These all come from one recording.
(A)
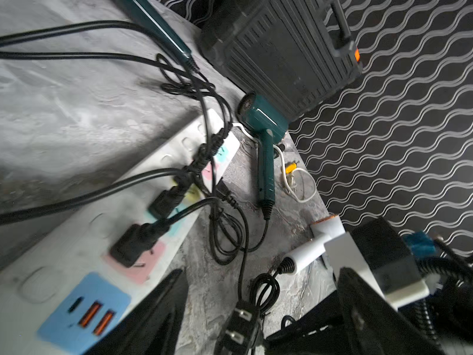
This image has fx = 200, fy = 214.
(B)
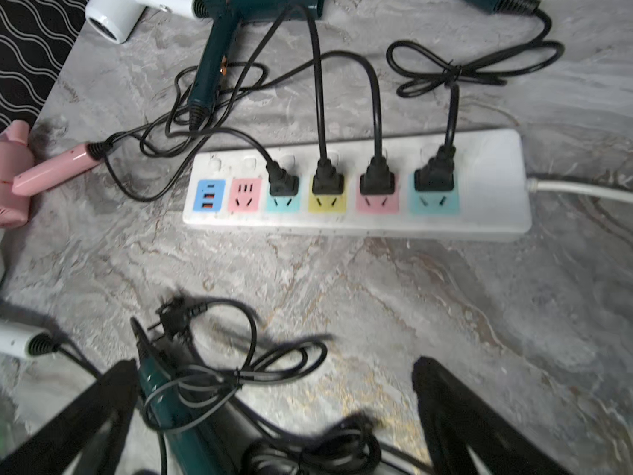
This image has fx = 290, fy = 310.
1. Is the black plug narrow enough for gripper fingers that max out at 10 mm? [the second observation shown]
No
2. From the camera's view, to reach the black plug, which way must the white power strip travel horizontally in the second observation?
right
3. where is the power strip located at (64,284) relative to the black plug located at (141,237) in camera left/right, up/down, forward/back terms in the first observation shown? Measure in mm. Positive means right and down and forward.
[-31, 18, -25]
